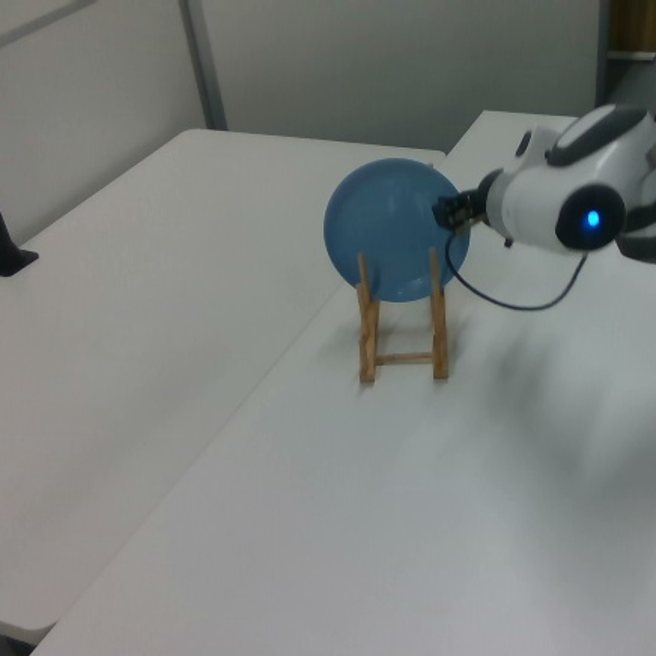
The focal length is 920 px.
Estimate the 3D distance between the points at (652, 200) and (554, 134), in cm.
14.7
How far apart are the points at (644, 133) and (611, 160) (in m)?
0.051
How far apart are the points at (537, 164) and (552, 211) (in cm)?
13.4
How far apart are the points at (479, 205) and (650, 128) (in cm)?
22.8
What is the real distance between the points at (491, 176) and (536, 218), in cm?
16.9
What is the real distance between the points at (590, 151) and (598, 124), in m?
0.030
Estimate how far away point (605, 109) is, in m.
0.953
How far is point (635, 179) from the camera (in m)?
0.915
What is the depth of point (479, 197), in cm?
107.4
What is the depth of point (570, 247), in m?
0.906
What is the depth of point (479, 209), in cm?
108.1
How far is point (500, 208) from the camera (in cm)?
100.1
